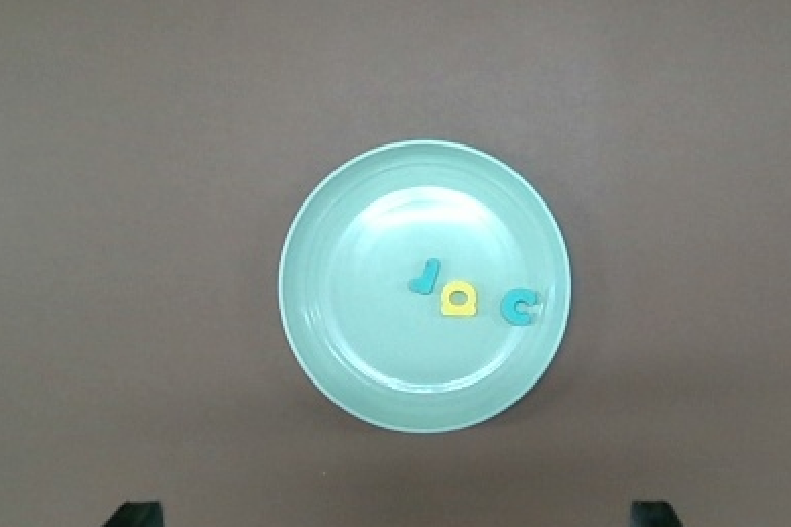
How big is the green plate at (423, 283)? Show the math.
Actual size ≈ 19.6 cm
Opposite edges: (424, 141), (424, 432)
Size in the image = 432 - 141 = 291 px
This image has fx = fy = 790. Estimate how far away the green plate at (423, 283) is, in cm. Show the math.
Distance = focal length · actual size / size in the image = 790 · 19.6 / 291 = 53.2 cm
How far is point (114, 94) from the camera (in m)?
0.567
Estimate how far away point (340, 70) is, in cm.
56.2
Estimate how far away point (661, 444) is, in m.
0.546
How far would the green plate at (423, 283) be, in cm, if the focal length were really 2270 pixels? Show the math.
Distance = focal length · actual size / size in the image = 2270 · 19.6 / 291 = 152.9 cm
